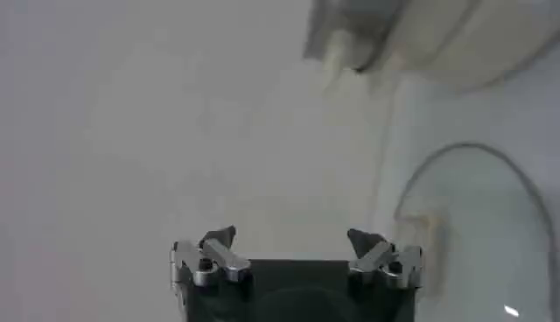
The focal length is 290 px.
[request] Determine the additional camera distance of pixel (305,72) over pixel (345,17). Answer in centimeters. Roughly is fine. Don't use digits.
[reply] thirty-eight centimetres
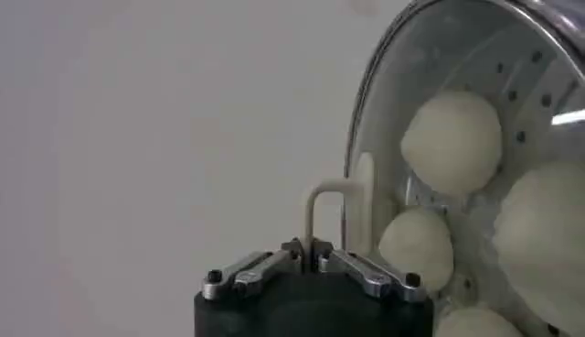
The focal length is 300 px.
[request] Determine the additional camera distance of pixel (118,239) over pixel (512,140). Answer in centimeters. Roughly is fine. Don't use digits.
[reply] thirty centimetres
